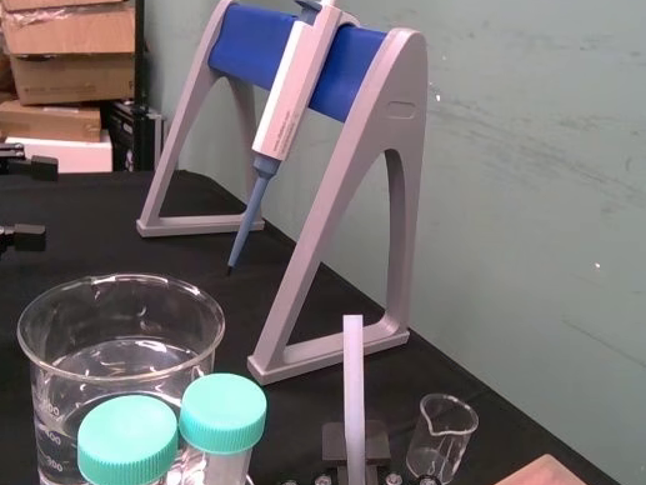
Input: Which is nearest the camera out of the point at (385, 113) and the point at (539, 68)?
Output: the point at (385, 113)
Input: How far back from the lens is the point at (635, 161)? Round it.
Output: 57 centimeters
Input: how much further is the point at (570, 334) than the point at (20, 155) from the cam
Round it.
Output: 27 centimeters
Input: Is the camera closer to the point at (239, 353) than to the point at (627, 150)?
Output: yes
